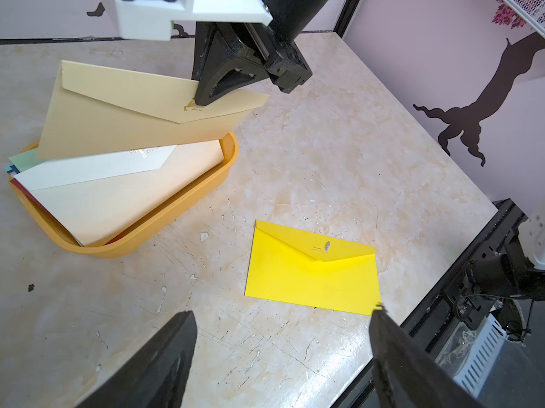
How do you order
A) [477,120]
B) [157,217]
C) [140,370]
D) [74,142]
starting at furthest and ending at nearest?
[477,120], [157,217], [74,142], [140,370]

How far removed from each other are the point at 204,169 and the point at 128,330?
0.22m

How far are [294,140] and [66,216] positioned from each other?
37.8cm

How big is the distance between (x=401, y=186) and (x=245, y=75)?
43.3cm

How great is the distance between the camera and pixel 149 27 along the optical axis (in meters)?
0.12

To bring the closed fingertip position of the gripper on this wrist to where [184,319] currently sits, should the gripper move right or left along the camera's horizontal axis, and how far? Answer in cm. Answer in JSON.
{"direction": "left", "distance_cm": 3.6}

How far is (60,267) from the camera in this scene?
280mm

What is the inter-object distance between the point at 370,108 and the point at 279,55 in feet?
1.79

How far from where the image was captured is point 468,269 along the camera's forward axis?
1.402 feet

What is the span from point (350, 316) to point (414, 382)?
12.34 inches

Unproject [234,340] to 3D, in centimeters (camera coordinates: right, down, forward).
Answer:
(-4.7, 16.1, 29.6)

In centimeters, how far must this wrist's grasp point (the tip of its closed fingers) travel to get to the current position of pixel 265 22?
17.2

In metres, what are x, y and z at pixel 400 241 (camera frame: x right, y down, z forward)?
(0.245, 0.067, 0.436)

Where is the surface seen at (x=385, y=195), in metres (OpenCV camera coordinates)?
(0.240, -0.018, 0.478)

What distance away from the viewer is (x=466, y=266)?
43.3 cm

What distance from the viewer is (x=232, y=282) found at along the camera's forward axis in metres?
0.33

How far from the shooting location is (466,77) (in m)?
0.58

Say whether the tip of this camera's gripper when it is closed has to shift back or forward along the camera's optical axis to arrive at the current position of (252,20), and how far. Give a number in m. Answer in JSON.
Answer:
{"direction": "forward", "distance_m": 0.049}

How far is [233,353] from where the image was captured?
29.0 cm

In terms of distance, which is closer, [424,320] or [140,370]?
[140,370]

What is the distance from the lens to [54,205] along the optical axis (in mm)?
246

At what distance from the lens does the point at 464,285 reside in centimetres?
41.4

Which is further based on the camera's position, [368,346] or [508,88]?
[508,88]

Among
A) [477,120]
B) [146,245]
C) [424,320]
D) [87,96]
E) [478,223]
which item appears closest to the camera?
[87,96]

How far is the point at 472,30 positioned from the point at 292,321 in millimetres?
759

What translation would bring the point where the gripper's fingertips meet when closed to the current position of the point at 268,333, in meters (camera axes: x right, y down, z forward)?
(-0.006, 0.113, 0.213)

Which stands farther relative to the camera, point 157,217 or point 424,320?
point 424,320
